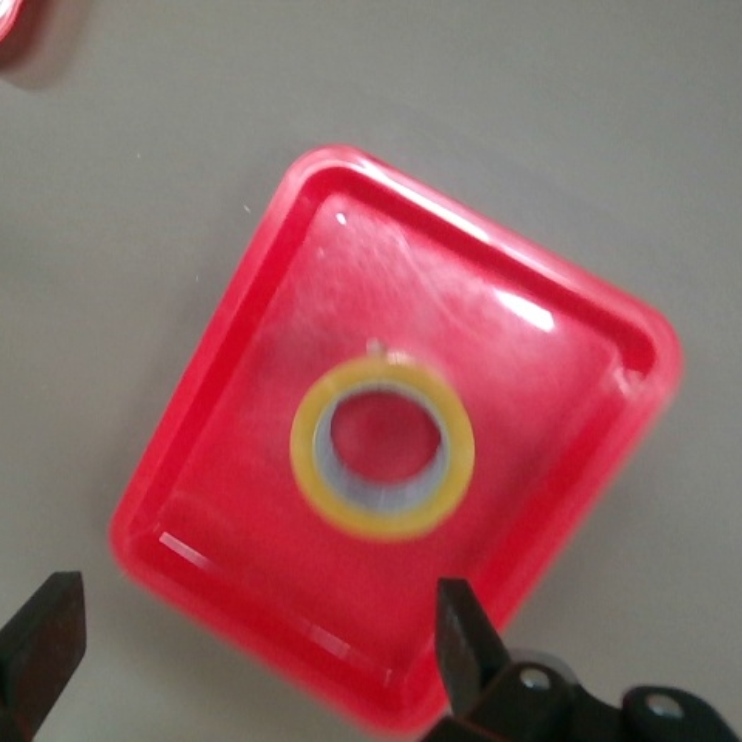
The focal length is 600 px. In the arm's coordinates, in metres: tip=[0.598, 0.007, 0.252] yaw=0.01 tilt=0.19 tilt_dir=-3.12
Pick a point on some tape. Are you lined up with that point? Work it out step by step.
Tape: at (306, 449)
Spot straight below the gripper: (357, 416)
Offset right in the image ≈ -0.029 m
Offset up in the image ≈ -0.016 m
Image right, in the arm's axes = (cos(yaw), sin(yaw)) = (cos(0.01), sin(0.01)) = (1.000, 0.010)
Image up, in the arm's axes = (-sin(yaw), cos(yaw)) = (-0.010, 1.000)
Move = offset right × image right + offset up × image up = -0.029 × (1.000, 0.010) + (-0.016) × (-0.010, 1.000) = (-0.029, -0.016) m
New position = tip + move = (0.598, 0.007) + (-0.029, -0.016) = (0.569, -0.009) m
Distance to move = √((-0.029)² + (-0.016)²) = 0.033 m
Lined up (within 0.02 m)? 0.033 ≥ 0.02, so no
